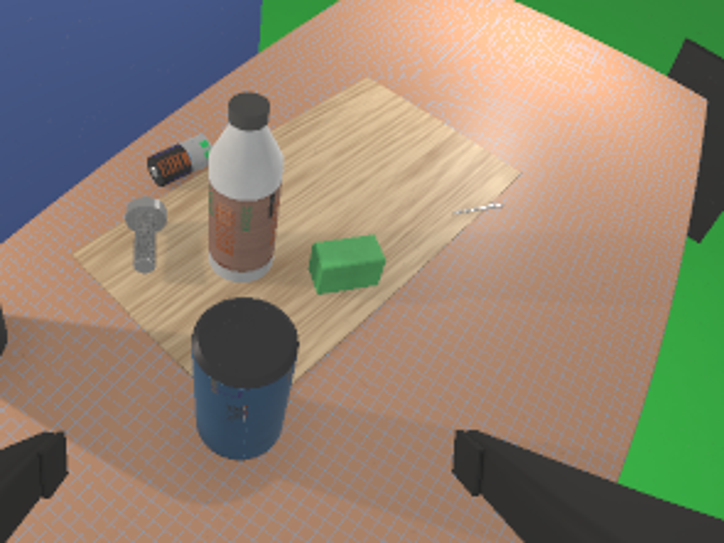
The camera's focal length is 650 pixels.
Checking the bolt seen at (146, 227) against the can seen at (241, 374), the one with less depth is the can.
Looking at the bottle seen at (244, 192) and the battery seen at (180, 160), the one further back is the battery.
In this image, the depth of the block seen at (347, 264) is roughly 545mm.
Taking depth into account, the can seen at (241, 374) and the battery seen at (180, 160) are 309mm apart.
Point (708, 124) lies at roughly 1700mm from the camera.
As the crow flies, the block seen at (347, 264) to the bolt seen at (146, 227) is 180mm.
